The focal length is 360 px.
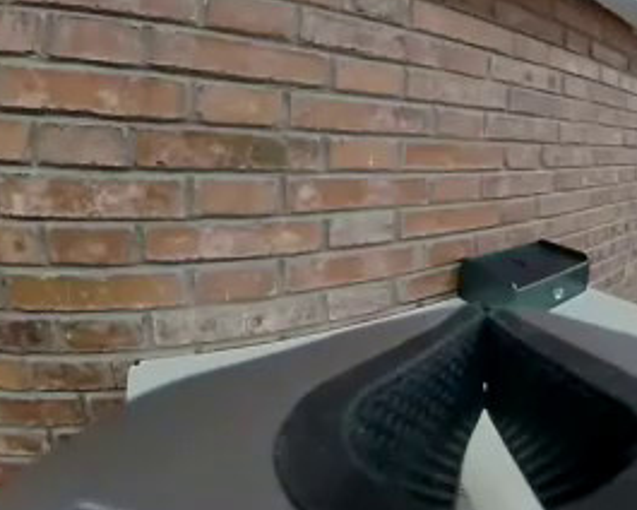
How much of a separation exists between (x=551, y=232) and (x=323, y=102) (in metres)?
0.636

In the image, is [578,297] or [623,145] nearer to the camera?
[578,297]

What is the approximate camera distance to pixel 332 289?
2.005 ft

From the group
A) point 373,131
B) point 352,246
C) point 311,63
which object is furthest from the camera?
point 352,246

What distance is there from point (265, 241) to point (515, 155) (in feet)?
1.657

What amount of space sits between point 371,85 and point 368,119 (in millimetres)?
52

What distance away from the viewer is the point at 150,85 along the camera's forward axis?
1.434 feet

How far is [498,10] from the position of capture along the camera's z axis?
518mm

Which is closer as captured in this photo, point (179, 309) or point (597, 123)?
point (179, 309)

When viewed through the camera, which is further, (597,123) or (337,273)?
(597,123)

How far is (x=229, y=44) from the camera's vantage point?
0.442 m

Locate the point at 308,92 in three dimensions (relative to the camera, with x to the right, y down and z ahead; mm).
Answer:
(-25, -219, 491)

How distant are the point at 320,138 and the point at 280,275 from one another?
20.6 centimetres

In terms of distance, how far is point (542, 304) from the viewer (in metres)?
0.591

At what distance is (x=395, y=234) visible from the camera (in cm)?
61.4

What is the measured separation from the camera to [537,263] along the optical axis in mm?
639

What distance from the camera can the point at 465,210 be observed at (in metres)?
0.647

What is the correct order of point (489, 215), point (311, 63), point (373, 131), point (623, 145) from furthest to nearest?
point (623, 145) → point (489, 215) → point (373, 131) → point (311, 63)

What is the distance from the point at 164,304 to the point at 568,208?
2.821 feet

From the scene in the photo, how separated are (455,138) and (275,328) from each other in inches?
16.89

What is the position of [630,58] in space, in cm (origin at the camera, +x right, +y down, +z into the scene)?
(90.2, -54.9, 68.8)

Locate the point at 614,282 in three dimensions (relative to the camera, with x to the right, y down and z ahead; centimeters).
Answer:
(94.1, 16.5, 97.5)

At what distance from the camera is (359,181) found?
0.561m
